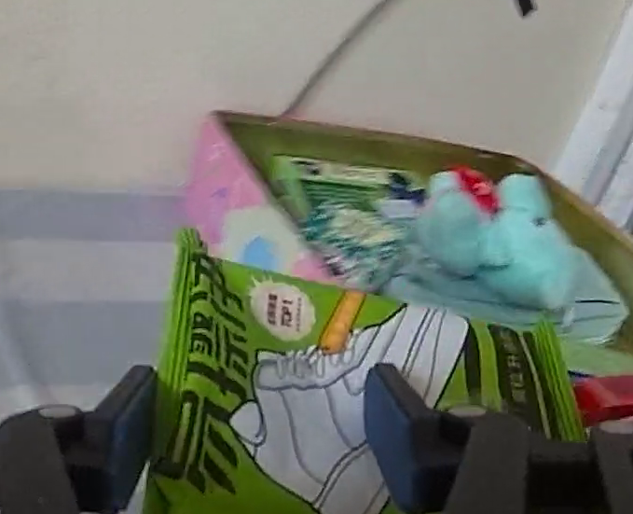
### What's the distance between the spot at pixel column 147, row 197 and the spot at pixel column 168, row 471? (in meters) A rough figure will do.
0.35

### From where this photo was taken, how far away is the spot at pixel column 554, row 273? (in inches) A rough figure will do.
15

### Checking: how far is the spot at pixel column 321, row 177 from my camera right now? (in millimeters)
490

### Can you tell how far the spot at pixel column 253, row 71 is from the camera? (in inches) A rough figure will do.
18

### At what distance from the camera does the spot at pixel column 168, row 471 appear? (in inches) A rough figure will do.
5

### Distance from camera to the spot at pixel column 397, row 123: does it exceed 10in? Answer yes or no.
Yes

